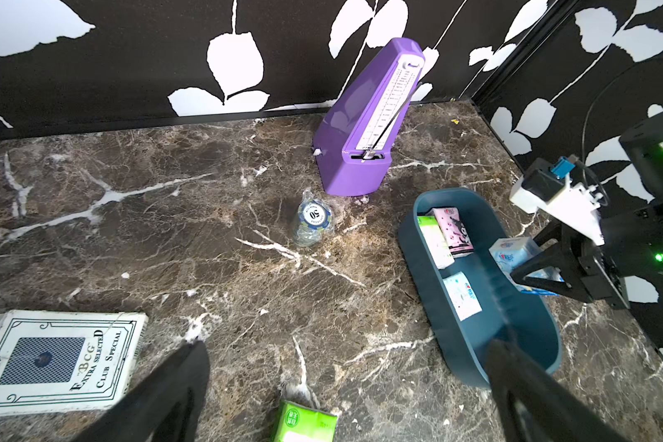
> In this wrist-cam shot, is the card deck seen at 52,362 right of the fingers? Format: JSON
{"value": false}
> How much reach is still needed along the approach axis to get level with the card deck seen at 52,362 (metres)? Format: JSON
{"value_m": 0.074}
